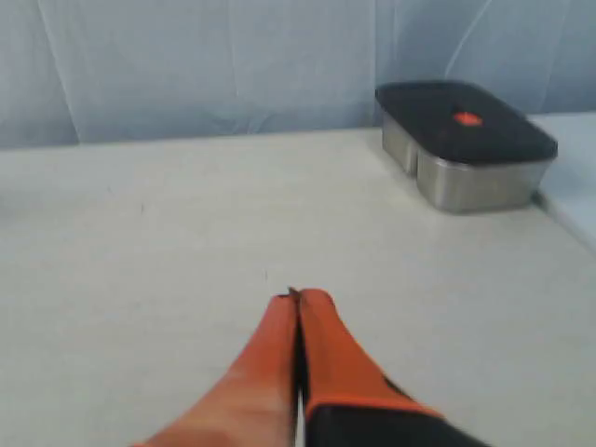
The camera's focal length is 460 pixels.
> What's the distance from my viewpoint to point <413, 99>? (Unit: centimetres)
61.3 centimetres
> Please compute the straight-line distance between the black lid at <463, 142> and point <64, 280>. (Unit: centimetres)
41.9 centimetres
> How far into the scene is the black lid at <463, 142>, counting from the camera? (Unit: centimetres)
49.8 centimetres
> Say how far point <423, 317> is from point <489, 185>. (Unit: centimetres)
19.1 centimetres
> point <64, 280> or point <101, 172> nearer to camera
Point <64, 280>
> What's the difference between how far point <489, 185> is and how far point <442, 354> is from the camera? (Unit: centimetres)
14.8 centimetres
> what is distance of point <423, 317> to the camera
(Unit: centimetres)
37.8 centimetres
